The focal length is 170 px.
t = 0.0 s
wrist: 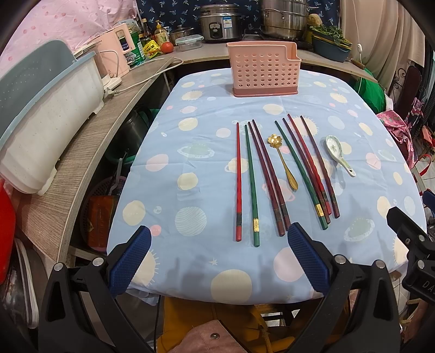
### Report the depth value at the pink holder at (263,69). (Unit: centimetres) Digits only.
33.8

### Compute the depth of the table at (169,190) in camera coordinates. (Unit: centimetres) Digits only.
27.1

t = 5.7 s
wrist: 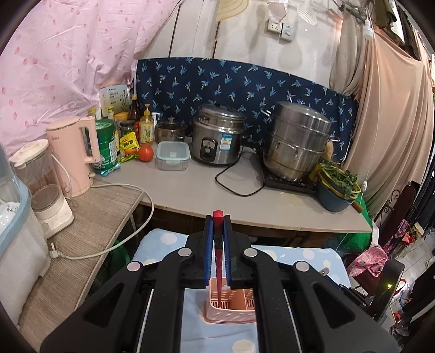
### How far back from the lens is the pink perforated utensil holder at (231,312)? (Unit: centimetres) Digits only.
20.5

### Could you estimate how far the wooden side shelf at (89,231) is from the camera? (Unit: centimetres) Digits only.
32.8

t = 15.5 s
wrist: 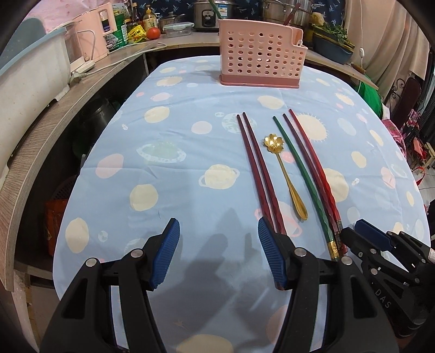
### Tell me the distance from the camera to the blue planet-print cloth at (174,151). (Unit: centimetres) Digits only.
21.0

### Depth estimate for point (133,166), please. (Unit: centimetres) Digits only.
19.7

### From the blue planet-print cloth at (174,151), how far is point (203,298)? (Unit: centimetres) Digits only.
17.2

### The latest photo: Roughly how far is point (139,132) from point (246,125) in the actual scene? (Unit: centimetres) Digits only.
16.3

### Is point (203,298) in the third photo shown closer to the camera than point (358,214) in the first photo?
yes

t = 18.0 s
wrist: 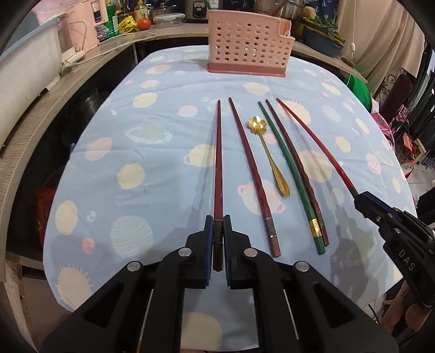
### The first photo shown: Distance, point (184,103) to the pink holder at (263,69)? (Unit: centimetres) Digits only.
22.9

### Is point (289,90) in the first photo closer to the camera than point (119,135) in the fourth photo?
no

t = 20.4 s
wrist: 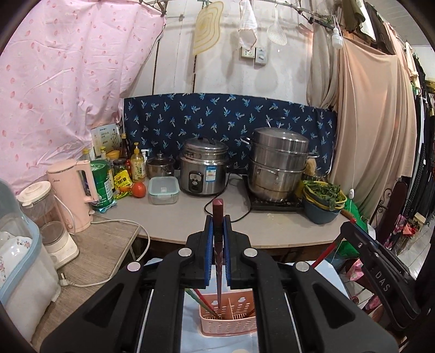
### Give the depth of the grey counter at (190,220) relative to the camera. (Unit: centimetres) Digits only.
65.8

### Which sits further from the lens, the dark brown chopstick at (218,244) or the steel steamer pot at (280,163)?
steel steamer pot

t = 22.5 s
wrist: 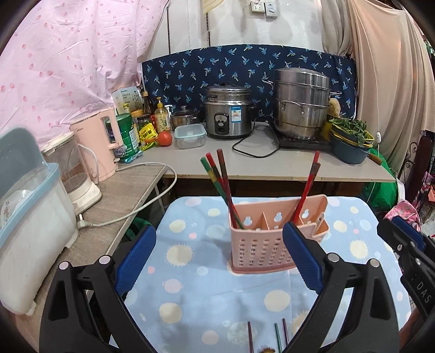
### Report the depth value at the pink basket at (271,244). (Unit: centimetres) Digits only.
24.3

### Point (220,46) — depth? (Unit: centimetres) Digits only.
77.3

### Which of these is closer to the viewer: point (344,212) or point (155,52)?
point (344,212)

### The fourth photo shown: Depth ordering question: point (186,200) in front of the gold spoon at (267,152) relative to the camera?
yes

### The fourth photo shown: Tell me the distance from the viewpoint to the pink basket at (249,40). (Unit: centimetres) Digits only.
24.7

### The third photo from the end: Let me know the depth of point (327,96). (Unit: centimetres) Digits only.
29.8

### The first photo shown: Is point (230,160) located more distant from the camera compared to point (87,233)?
no

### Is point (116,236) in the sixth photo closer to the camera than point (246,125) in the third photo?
no

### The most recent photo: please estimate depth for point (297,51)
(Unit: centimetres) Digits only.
71.5

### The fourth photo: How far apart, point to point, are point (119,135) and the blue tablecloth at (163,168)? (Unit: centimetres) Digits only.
9.7

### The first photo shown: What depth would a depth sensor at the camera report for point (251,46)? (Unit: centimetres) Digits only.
28.9

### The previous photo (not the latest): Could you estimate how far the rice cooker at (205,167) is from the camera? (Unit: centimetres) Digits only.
76.6

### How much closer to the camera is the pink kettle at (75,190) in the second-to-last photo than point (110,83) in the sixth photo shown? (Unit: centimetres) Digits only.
27.5

